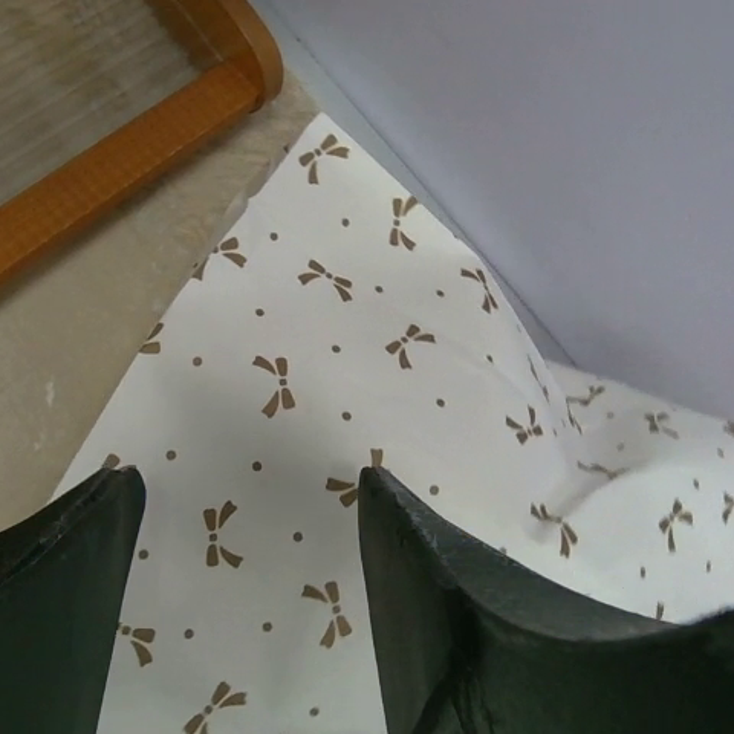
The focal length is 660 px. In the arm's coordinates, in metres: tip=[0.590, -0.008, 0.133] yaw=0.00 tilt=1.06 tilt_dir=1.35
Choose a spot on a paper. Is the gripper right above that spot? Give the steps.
Paper: at (338, 358)
Where the gripper would land: (204, 482)
Gap right in the picture ≈ 0.039 m
Gap up in the picture ≈ 0.036 m
Picture right, in the arm's axes = (cos(yaw), sin(yaw)) = (cos(0.00), sin(0.00)) = (1.000, 0.000)
Picture up, in the arm's axes = (-sin(yaw), cos(yaw)) = (0.000, 1.000)
Move = gap right * picture right + gap up * picture up = 0.039 * (1.000, 0.000) + 0.036 * (0.000, 1.000) = (0.039, 0.036) m
Goal = tip + move = (0.590, -0.008) + (0.039, 0.036) = (0.629, 0.028) m
Length of the move = sqrt(0.039^2 + 0.036^2) = 0.053 m
Lined up (within 0.02 m)? 0.053 >= 0.02, so no
